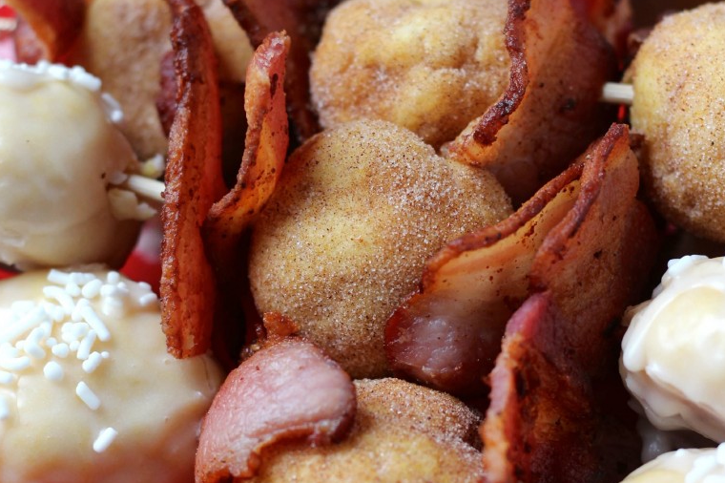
- depth of the golden brown doughnut at (361, 234): 9.6 inches
- gripper opening for the golden brown doughnut at (361, 234): 1.3 inches
